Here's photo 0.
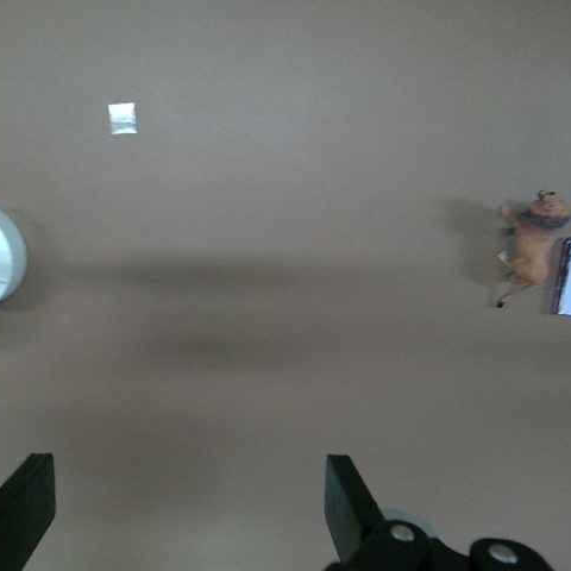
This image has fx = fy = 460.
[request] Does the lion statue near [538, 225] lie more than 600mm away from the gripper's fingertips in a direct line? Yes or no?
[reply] no
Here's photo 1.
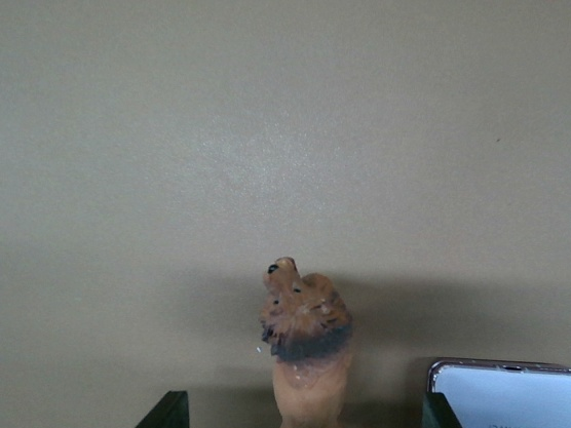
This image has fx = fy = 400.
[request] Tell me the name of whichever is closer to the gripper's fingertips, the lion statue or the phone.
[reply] the lion statue
